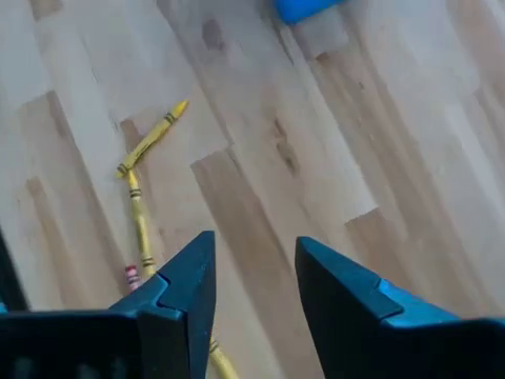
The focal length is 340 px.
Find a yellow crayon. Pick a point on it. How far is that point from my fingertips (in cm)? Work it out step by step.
Where the fingertips would meet: at (264, 247), depth ≈ 10.9 cm
Yellow crayon: at (174, 115), depth ≈ 30.7 cm
Forward = object depth − fingertip depth = 30.7 − 10.9 = 19.8 cm
Right of the fingertips ≈ -6.2 cm
Down from the fingertips ≈ -8.5 cm
Total distance = √(forward² + right² + down²) = √(19.8² + (-6.2)² + (-8.5)²) = 22.4 cm
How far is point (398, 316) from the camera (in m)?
0.060
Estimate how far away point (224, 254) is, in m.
0.298
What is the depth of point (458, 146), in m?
0.292
